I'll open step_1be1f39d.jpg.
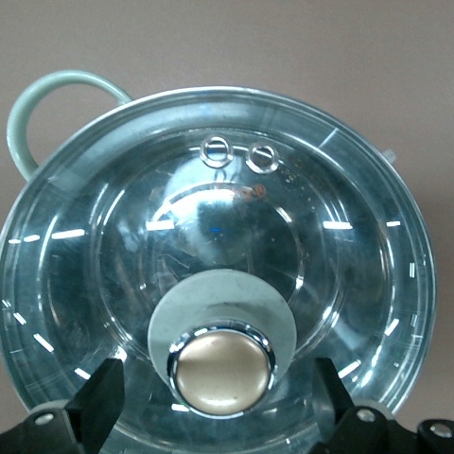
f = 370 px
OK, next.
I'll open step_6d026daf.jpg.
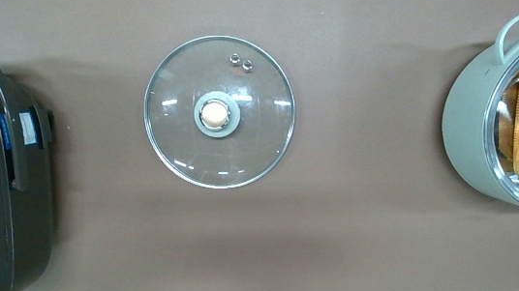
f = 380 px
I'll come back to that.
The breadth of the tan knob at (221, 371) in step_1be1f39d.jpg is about 4 centimetres.
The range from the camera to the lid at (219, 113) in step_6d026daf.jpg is 54 centimetres.
